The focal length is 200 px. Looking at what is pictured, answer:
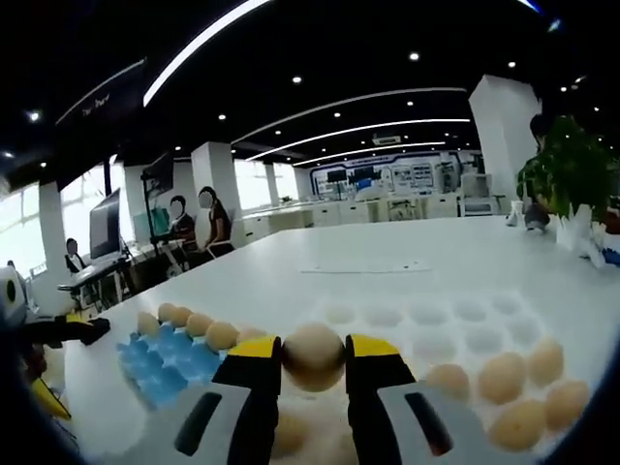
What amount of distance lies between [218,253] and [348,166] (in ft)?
17.03

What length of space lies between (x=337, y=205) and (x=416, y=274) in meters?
2.37

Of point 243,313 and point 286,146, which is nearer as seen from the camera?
point 243,313

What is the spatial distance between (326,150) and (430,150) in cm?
331.7

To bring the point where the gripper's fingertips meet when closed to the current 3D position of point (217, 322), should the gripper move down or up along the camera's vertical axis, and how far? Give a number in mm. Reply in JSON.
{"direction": "down", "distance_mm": 36}

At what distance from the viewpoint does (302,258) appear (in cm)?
58.9

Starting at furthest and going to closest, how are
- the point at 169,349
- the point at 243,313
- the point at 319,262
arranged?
the point at 319,262 > the point at 243,313 > the point at 169,349

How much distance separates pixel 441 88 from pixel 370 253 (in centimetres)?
403.6

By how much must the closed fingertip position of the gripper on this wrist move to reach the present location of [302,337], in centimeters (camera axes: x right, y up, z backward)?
(-1.7, 0.1, 2.2)

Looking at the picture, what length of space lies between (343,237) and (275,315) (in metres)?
0.51

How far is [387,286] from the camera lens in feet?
1.12

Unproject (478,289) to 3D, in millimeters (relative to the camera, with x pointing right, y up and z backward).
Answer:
(268, -79, -247)

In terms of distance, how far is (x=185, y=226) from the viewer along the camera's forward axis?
2.22 m

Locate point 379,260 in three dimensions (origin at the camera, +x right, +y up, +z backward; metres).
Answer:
(0.158, -0.047, -0.471)

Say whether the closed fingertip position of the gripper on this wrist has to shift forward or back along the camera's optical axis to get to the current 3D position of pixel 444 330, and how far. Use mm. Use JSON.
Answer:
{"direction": "forward", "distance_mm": 63}

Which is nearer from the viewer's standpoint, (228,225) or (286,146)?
(228,225)

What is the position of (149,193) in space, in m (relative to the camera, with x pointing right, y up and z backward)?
(-1.488, 0.431, -1.384)

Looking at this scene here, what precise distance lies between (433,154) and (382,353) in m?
6.83

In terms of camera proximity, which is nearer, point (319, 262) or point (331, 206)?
point (319, 262)

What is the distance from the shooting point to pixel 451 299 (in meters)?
0.25

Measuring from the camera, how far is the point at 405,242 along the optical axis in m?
0.57

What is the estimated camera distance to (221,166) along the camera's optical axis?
3.99m

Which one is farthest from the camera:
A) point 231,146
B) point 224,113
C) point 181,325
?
point 231,146

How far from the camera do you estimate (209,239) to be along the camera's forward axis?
2150 mm

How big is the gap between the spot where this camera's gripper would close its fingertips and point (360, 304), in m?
0.19

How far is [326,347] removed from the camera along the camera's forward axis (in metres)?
0.10

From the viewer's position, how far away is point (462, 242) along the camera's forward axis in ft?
1.54
